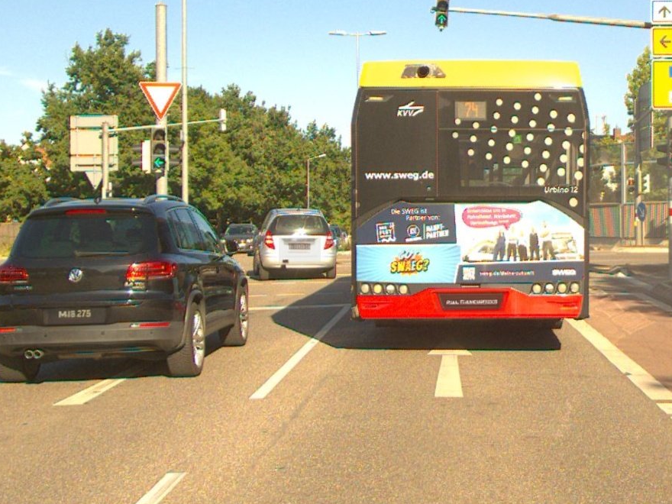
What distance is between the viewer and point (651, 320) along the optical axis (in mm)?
16966

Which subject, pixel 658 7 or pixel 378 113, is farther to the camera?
pixel 658 7

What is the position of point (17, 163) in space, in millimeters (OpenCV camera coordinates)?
(-20027, -5433, 81318)

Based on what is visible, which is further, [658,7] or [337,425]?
[658,7]

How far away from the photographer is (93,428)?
928cm

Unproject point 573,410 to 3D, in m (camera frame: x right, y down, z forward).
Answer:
(1.84, 1.18, 9.51)

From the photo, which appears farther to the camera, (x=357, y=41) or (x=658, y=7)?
(x=357, y=41)

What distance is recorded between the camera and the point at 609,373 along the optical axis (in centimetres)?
1170

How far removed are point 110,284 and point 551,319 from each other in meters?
4.77

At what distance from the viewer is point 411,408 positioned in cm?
966

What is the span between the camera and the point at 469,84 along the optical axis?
41.4ft

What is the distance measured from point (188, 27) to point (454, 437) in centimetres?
2158

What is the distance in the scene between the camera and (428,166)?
1261cm

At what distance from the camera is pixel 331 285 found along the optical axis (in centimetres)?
2617

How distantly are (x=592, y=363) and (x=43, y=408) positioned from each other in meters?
5.35

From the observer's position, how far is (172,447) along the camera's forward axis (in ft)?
27.6

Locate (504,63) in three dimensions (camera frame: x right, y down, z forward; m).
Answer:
(1.73, -1.86, 12.62)

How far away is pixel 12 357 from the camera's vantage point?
11364mm

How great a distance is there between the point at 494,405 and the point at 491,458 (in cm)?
201

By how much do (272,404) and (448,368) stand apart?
2534 millimetres

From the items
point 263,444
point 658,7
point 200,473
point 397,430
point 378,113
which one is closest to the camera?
point 200,473

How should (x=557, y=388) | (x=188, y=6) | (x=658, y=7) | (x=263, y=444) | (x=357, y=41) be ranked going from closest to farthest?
(x=263, y=444) < (x=557, y=388) < (x=658, y=7) < (x=188, y=6) < (x=357, y=41)

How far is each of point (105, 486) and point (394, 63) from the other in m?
6.62
